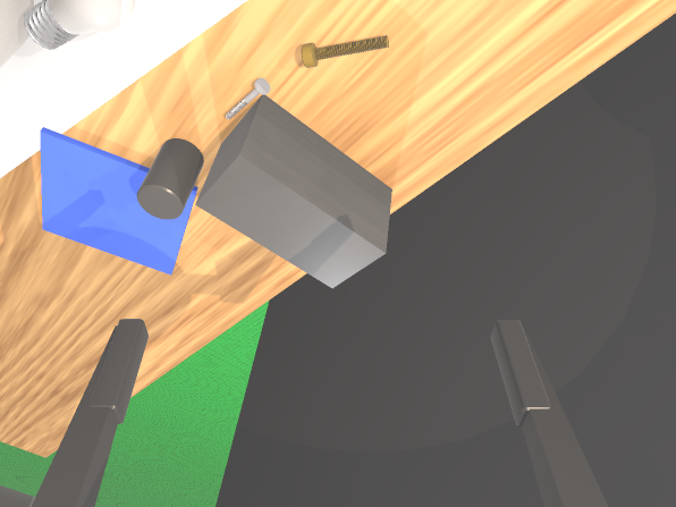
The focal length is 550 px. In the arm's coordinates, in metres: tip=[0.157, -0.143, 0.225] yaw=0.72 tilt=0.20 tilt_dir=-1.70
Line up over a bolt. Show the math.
Bolt: pixel (340, 49)
Spot straight below the gripper: (370, 47)
Offset right in the picture ≈ -0.012 m
Offset up in the picture ≈ 0.001 m
Picture right, in the arm's axes = (cos(yaw), sin(yaw)) = (cos(0.72), sin(0.72)) = (0.752, 0.659)
Picture up, in the arm's axes = (-sin(yaw), cos(yaw)) = (-0.659, 0.752)
Move = offset right · picture right + offset up · picture up = -0.012 · (0.752, 0.659) + 0.001 · (-0.659, 0.752) = (-0.010, -0.007) m
Goal = tip + move = (0.157, -0.143) + (-0.010, -0.007) = (0.147, -0.150) m
Length of the move = √((-0.010)² + (-0.007)²) = 0.012 m
Lined up already (within 0.02 m)? 0.012 < 0.02, so yes
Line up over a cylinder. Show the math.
Cylinder: pixel (170, 179)
Spot straight below the gripper: (370, 47)
Offset right in the picture ≈ -0.088 m
Offset up in the picture ≈ -0.057 m
Picture right, in the arm's axes = (cos(yaw), sin(yaw)) = (cos(0.72), sin(0.72)) = (0.752, 0.659)
Picture up, in the arm's axes = (-sin(yaw), cos(yaw)) = (-0.659, 0.752)
Move = offset right · picture right + offset up · picture up = -0.088 · (0.752, 0.659) + (-0.057) · (-0.659, 0.752) = (-0.029, -0.101) m
Goal = tip + move = (0.157, -0.143) + (-0.029, -0.101) = (0.128, -0.244) m
Length of the move = √((-0.029)² + (-0.101)²) = 0.105 m
Lined up already (within 0.02 m)? 0.105 ≥ 0.02, so no
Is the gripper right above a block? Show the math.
Block: pixel (297, 195)
Spot straight below the gripper: (370, 47)
Offset right in the picture ≈ -0.024 m
Offset up in the picture ≈ -0.046 m
Picture right, in the arm's axes = (cos(yaw), sin(yaw)) = (cos(0.72), sin(0.72)) = (0.752, 0.659)
Picture up, in the arm's axes = (-sin(yaw), cos(yaw)) = (-0.659, 0.752)
Move = offset right · picture right + offset up · picture up = -0.024 · (0.752, 0.659) + (-0.046) · (-0.659, 0.752) = (0.012, -0.050) m
Goal = tip + move = (0.157, -0.143) + (0.012, -0.050) = (0.169, -0.193) m
Length of the move = √(0.012² + (-0.050)²) = 0.051 m
Lined up (within 0.02 m)? 0.051 ≥ 0.02, so no
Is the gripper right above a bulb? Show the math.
Bulb: pixel (75, 19)
Spot straight below the gripper: (370, 47)
Offset right in the picture ≈ -0.113 m
Offset up in the picture ≈ 0.015 m
Picture right, in the arm's axes = (cos(yaw), sin(yaw)) = (cos(0.72), sin(0.72)) = (0.752, 0.659)
Picture up, in the arm's axes = (-sin(yaw), cos(yaw)) = (-0.659, 0.752)
Move = offset right · picture right + offset up · picture up = -0.113 · (0.752, 0.659) + 0.015 · (-0.659, 0.752) = (-0.095, -0.063) m
Goal = tip + move = (0.157, -0.143) + (-0.095, -0.063) = (0.062, -0.206) m
Length of the move = √((-0.095)² + (-0.063)²) = 0.114 m
Lined up (within 0.02 m)? 0.114 ≥ 0.02, so no
